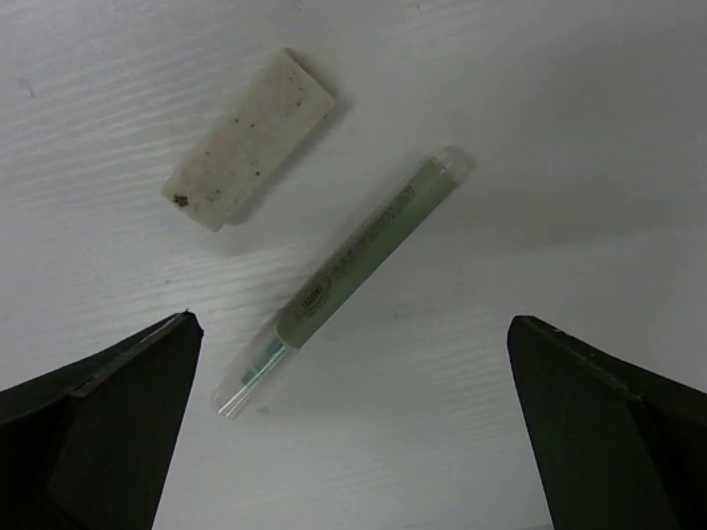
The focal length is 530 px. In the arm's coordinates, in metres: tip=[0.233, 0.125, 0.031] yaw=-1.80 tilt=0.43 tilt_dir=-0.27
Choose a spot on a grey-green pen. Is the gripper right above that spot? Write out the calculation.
Grey-green pen: at (360, 256)
Going straight down, the gripper lands at: (350, 290)
Error right in the image: about 0.002 m
Error up in the image: about 0.012 m
Image right, in the arm's axes = (cos(yaw), sin(yaw)) = (cos(-1.80), sin(-1.80)) = (-0.227, -0.974)
Image up, in the arm's axes = (-sin(yaw), cos(yaw)) = (0.974, -0.227)
Move = error right * image right + error up * image up = 0.002 * (-0.227, -0.974) + 0.012 * (0.974, -0.227) = (0.011, -0.005) m
New position = tip + move = (0.233, 0.125) + (0.011, -0.005) = (0.244, 0.120) m
Length of the move = sqrt(0.011^2 + (-0.005)^2) = 0.012 m
Lined up (within 0.02 m)? 0.012 < 0.02, so yes
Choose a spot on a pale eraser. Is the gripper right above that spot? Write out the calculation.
Pale eraser: at (285, 103)
Going straight down, the gripper lands at: (350, 290)
Error right in the image: about -0.017 m
Error up in the image: about 0.060 m
Image right, in the arm's axes = (cos(yaw), sin(yaw)) = (cos(-1.80), sin(-1.80)) = (-0.227, -0.974)
Image up, in the arm's axes = (-sin(yaw), cos(yaw)) = (0.974, -0.227)
Move = error right * image right + error up * image up = -0.017 * (-0.227, -0.974) + 0.060 * (0.974, -0.227) = (0.062, 0.003) m
New position = tip + move = (0.233, 0.125) + (0.062, 0.003) = (0.295, 0.128) m
Length of the move = sqrt(0.062^2 + 0.003^2) = 0.062 m
Lined up (within 0.02 m)? 0.062 >= 0.02, so no
